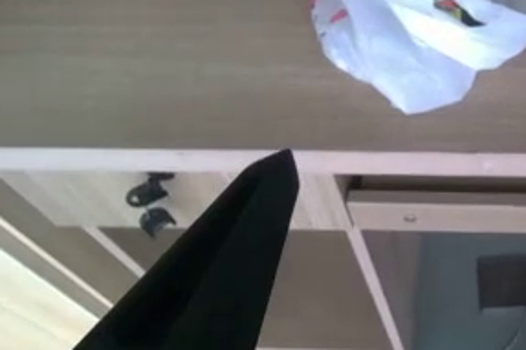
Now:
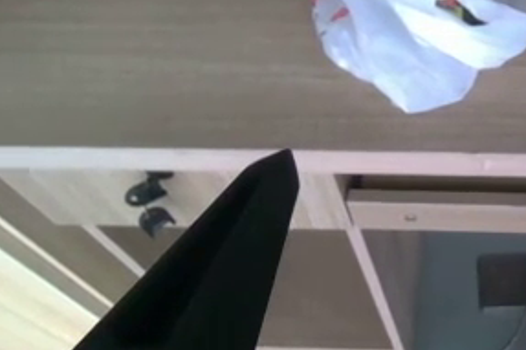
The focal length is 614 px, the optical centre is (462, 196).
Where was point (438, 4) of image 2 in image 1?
[437, 5]
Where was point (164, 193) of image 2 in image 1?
[164, 194]
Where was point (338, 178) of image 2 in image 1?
[337, 179]
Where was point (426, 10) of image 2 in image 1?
[424, 11]
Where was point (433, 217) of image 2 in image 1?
[432, 217]
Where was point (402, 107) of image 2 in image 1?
[401, 108]
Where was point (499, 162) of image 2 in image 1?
[498, 162]
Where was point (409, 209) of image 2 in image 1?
[409, 210]
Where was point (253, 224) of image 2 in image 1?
on the gripper
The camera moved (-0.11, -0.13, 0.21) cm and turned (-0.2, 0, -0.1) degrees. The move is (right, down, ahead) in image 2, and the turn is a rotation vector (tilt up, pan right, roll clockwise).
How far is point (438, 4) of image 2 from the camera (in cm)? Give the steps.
Match in image 1: (437, 5)
Lens distortion: small
Corrected for the turn = (437, 5) rotated by (0.2, 0, 0.1) degrees = (437, 3)
Disparity in x = 437 − 438 = -1 px, too small to triangulate
Depth ≈ 36.9 cm
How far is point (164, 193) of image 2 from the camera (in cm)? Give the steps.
Match in image 1: (164, 194)
Lens distortion: small
Corrected for the turn = (164, 194) rotated by (0.2, 0, 0.1) degrees = (164, 191)
Disparity in y = 191 − 193 = -2 px, too small to triangulate
Depth ≈ 49.1 cm
